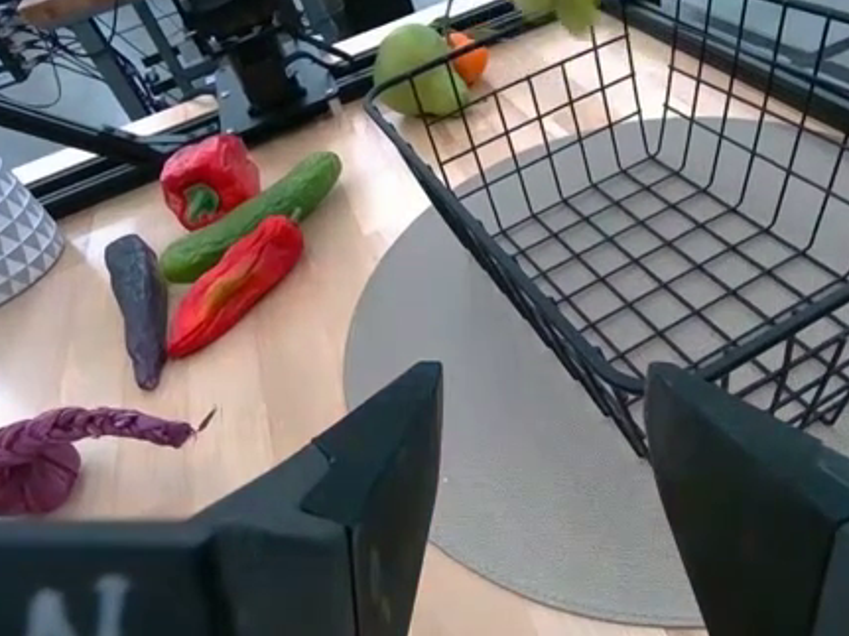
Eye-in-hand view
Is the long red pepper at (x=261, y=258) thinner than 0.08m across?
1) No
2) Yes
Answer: 2)
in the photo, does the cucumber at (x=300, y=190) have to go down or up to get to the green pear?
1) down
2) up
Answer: 2)
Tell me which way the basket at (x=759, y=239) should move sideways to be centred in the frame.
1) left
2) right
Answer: 1)
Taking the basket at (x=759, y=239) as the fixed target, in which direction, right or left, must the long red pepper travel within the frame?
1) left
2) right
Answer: 2)
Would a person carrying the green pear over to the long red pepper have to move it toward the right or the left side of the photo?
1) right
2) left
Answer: 2)
